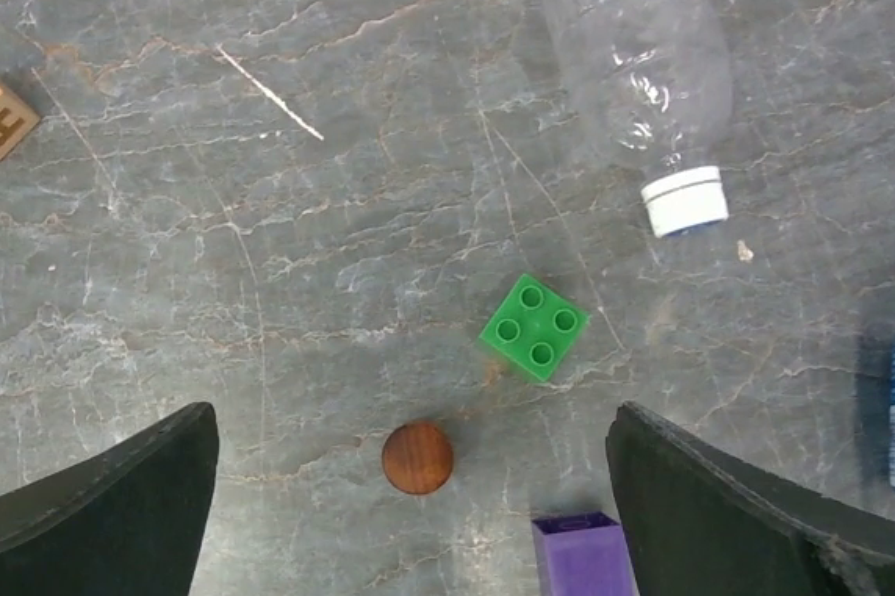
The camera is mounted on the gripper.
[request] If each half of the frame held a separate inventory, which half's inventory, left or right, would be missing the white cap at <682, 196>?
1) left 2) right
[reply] 1)
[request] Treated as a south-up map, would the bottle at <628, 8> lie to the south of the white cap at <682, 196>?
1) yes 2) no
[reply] 1)
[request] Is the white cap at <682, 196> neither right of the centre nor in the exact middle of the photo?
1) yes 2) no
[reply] 2)
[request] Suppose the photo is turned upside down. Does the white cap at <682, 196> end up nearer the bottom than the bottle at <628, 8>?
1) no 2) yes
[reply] 1)
